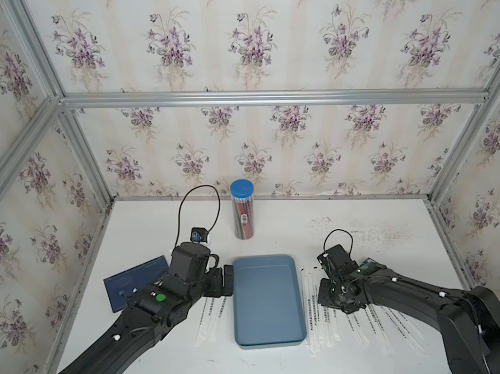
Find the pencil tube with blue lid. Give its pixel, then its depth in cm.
(242, 190), 97.8 cm
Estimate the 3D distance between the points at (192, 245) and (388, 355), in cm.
59.0
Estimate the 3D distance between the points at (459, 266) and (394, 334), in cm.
37.3
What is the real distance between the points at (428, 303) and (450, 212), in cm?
81.2
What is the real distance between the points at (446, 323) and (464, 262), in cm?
76.1
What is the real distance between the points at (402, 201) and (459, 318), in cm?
84.2
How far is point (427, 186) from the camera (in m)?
1.252
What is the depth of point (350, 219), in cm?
117.5
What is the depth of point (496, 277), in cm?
99.2
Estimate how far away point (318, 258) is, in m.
0.791
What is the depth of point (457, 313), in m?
0.479
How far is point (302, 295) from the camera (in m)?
0.981
